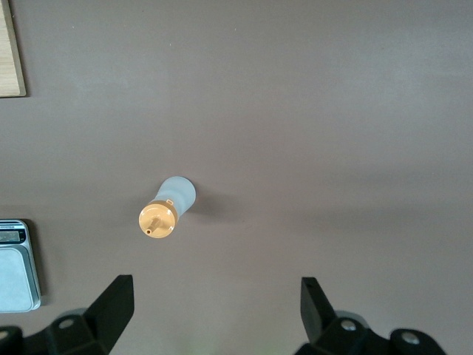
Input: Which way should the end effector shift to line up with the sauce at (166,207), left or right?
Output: Left, as far as I can tell.
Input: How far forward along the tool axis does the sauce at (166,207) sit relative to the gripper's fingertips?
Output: Approx. 0.251 metres.
